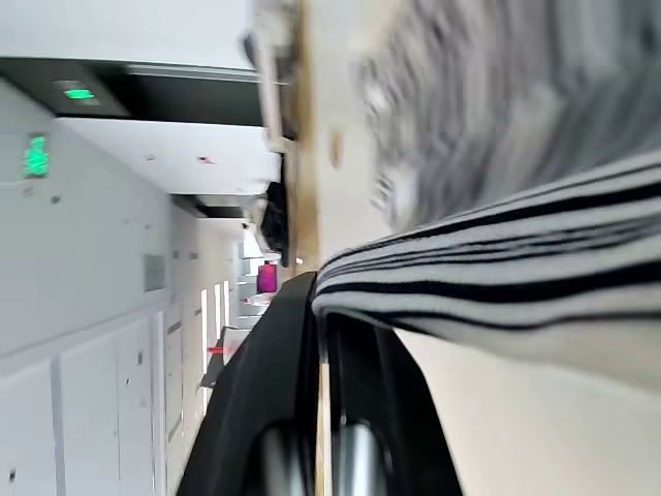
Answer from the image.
**In terms of depth, which comes first from the camera: pixel [467, 141] or pixel [639, 25]?**
pixel [639, 25]

**Could you estimate how far pixel [596, 333] is from the camera (cm)? A rough figure will do. Don't use digits.**
seven centimetres

**Pixel [602, 268] or pixel [423, 134]: which one is farther away from the camera?**
pixel [423, 134]

